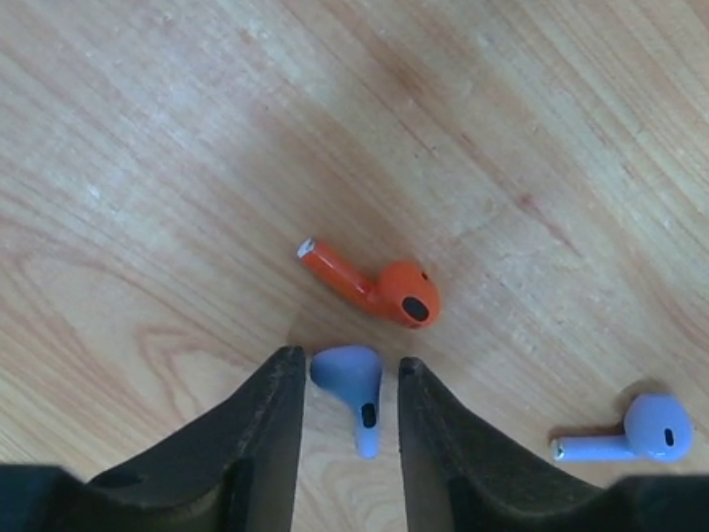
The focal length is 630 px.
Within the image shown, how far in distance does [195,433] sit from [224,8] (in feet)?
0.265

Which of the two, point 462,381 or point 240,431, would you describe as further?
point 462,381

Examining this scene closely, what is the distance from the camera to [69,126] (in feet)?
0.425

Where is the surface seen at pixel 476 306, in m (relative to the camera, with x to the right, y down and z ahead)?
(0.028, 0.009, 0.147)

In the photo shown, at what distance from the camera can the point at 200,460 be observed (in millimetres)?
81

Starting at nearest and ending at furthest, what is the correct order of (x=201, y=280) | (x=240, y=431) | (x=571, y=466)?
1. (x=240, y=431)
2. (x=201, y=280)
3. (x=571, y=466)

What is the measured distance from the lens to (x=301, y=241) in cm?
14.0

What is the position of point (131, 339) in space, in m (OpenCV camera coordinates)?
(-0.053, 0.017, 0.147)

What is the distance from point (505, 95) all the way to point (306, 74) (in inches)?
1.61

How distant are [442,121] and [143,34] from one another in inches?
2.45

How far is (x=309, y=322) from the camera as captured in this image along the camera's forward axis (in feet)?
0.481

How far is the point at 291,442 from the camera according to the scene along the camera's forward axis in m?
0.121

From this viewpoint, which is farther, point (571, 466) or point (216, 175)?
point (571, 466)

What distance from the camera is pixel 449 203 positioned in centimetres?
13.8

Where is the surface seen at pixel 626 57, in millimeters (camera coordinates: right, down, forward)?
(55, -42, 128)

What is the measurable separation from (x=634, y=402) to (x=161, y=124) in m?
0.129

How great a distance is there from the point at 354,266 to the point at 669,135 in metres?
0.073

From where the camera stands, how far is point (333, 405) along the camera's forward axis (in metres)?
0.155

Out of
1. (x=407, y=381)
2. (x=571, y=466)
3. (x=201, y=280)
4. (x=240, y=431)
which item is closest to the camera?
(x=240, y=431)

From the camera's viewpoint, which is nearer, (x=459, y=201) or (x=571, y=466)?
(x=459, y=201)

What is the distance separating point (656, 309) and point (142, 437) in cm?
13.0

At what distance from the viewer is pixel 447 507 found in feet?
0.206

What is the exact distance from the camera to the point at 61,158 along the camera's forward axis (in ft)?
0.432
